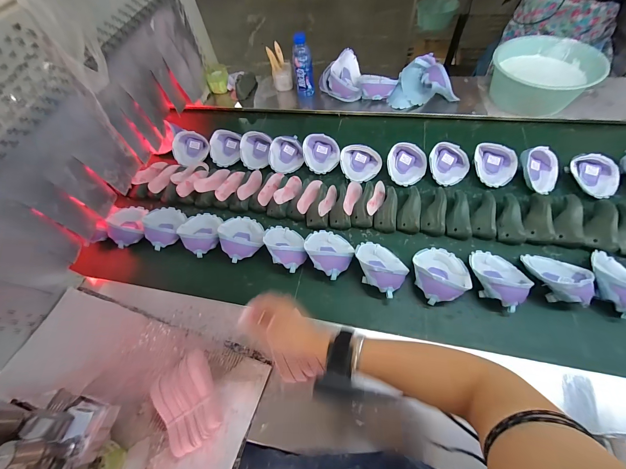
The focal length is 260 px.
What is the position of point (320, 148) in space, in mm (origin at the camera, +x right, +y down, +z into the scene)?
(24, -294, 902)

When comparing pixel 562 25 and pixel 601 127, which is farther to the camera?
pixel 562 25

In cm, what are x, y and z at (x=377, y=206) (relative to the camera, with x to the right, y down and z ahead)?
(18.7, -8.2, 76.4)

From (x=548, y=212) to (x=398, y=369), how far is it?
2.045 feet

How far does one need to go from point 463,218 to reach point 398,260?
0.218m

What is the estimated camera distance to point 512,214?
2.284 ft

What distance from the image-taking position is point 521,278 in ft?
2.020

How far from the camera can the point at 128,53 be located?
779mm

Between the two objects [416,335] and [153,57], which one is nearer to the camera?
[416,335]

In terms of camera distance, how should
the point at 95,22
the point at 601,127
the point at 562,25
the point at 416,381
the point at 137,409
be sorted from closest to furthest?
the point at 416,381 < the point at 137,409 < the point at 95,22 < the point at 601,127 < the point at 562,25

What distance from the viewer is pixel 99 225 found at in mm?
761

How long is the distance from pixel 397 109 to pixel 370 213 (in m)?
0.521

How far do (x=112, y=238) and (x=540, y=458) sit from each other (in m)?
0.968

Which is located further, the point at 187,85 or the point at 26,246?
the point at 187,85

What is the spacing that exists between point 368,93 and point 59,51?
900mm

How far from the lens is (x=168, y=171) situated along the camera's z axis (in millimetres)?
892

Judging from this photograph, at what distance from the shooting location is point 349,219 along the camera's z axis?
741mm

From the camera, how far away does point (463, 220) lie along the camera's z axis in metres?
0.708

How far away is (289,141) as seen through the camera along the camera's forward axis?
0.905m

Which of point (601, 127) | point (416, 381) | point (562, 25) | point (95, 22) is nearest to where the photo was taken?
point (416, 381)

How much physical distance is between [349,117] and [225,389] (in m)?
0.964

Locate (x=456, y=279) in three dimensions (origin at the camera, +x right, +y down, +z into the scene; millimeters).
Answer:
(337, 106, 621)

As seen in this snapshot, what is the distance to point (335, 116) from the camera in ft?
3.419
